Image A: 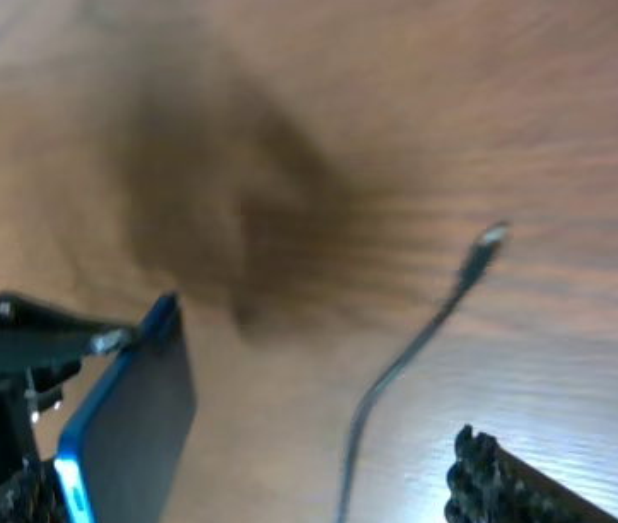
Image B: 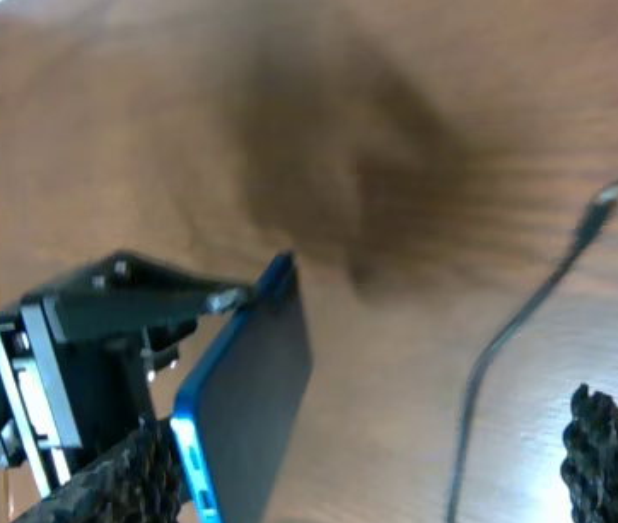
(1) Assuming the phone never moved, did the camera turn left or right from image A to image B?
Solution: Left
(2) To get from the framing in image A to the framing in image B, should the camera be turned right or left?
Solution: Left
